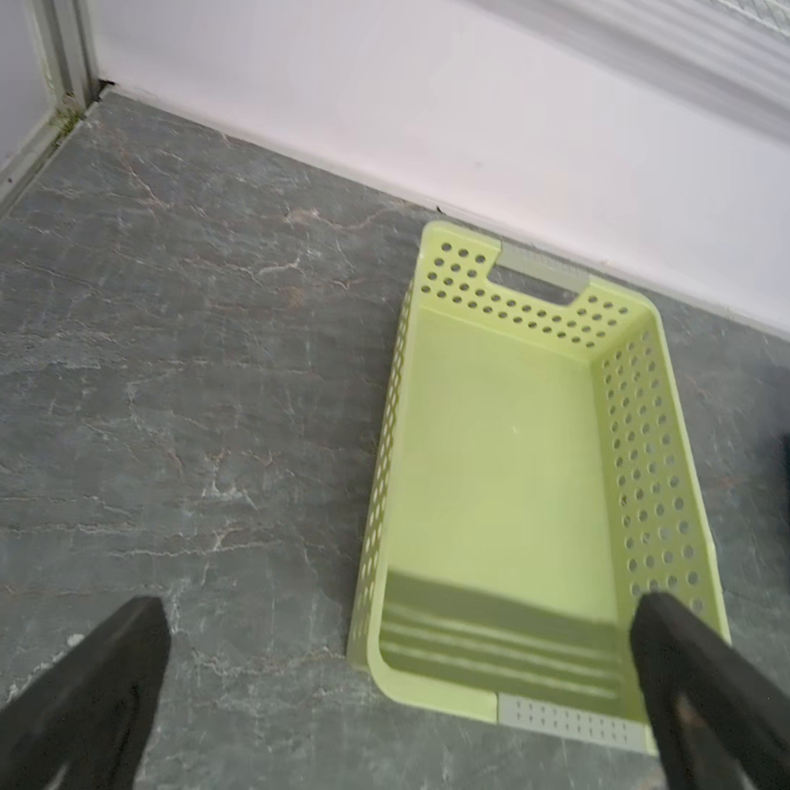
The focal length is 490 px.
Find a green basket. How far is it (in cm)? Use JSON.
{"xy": [535, 515], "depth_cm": 37.2}
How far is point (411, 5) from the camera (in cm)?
41.3
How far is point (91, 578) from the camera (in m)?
0.274
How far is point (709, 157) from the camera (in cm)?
48.4
